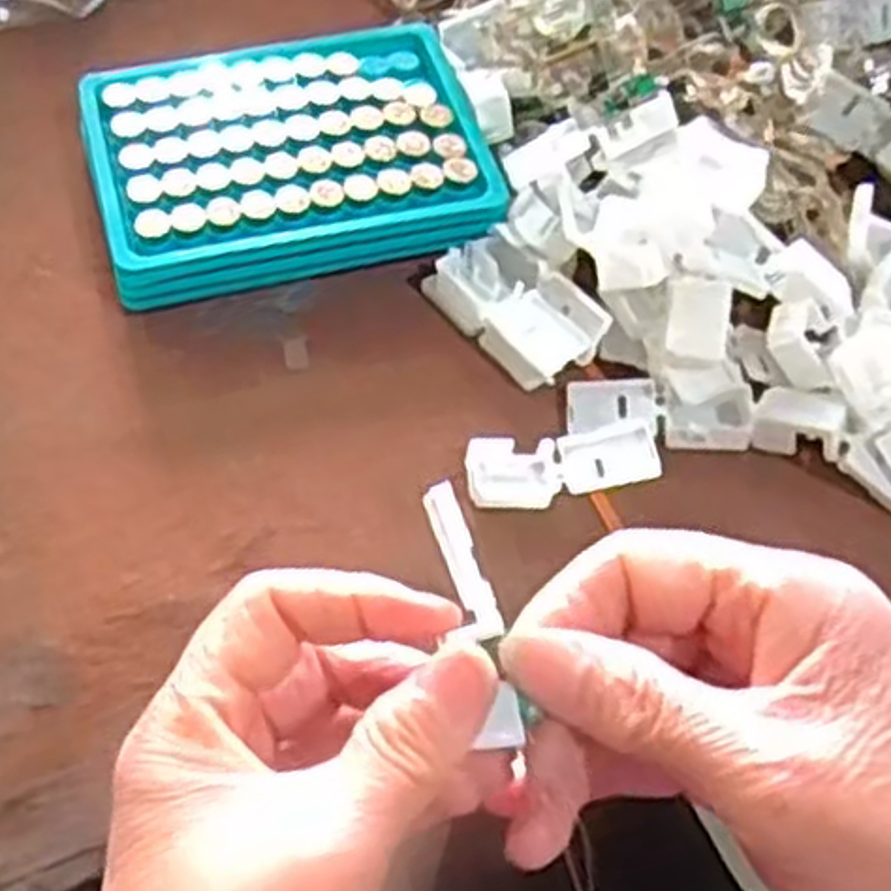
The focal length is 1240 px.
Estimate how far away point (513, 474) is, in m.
0.370
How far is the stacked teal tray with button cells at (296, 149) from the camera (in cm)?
43.5
